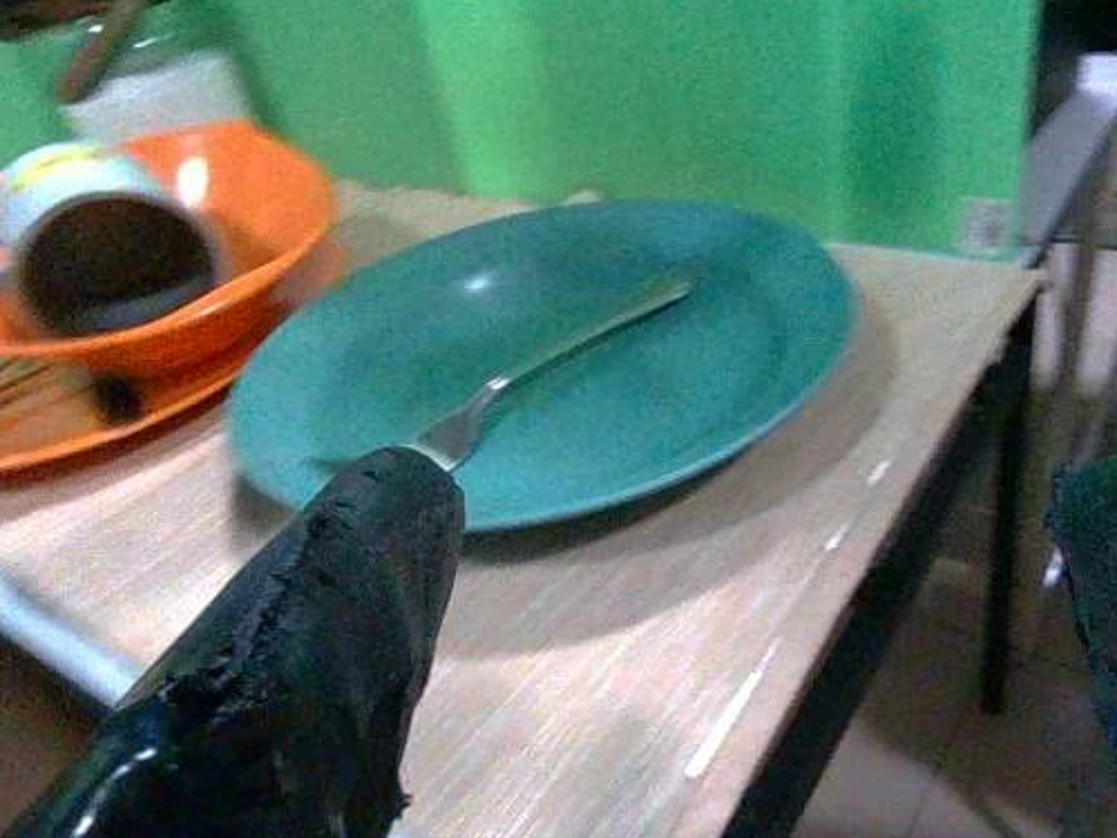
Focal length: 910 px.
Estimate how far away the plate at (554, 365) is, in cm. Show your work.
Real size ≈ 22.2 cm
Endpoints: (231, 428), (854, 307)
Size in the image = √((854 − 231)² + (428 − 307)²) = 635 px
Depth = focal length × real size / size in the image = 910 × 22.2 / 635 = 31.8 cm
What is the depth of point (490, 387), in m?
0.335
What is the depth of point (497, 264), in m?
0.401
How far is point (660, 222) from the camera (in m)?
0.397
